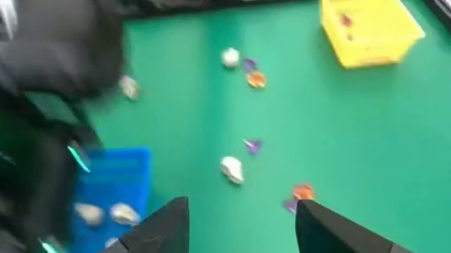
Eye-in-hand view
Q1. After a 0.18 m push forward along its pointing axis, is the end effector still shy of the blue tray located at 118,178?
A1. yes

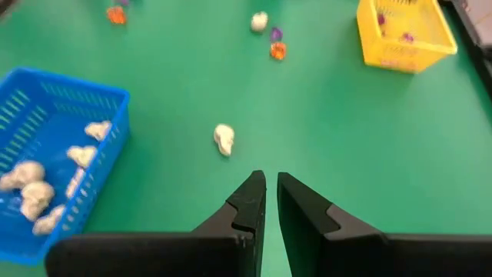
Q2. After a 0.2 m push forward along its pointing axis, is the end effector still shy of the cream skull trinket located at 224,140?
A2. no

